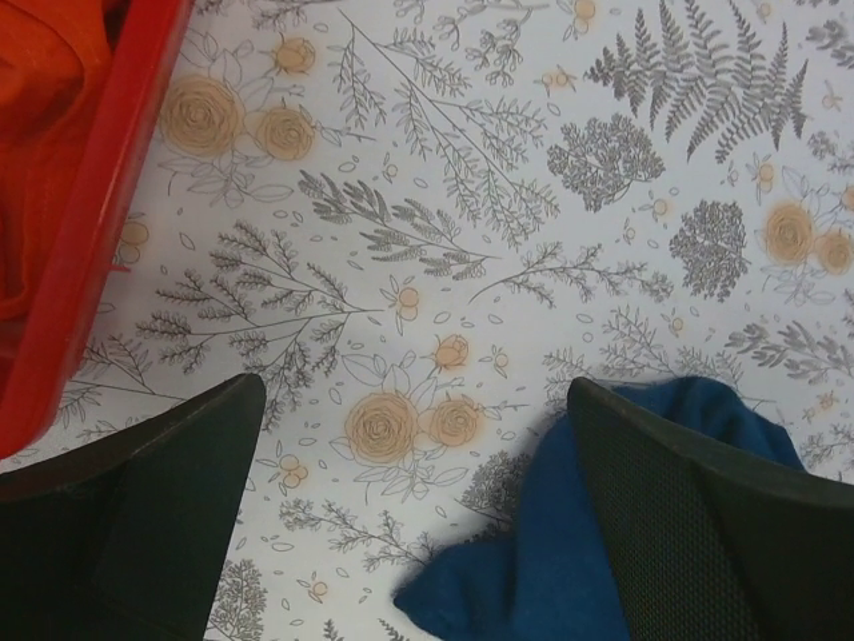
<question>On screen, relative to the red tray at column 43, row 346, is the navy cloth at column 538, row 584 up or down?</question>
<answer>Down.</answer>
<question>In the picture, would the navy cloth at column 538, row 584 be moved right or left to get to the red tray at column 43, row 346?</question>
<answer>Left.</answer>
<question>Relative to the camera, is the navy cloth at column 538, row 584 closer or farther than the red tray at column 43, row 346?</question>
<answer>Farther.</answer>
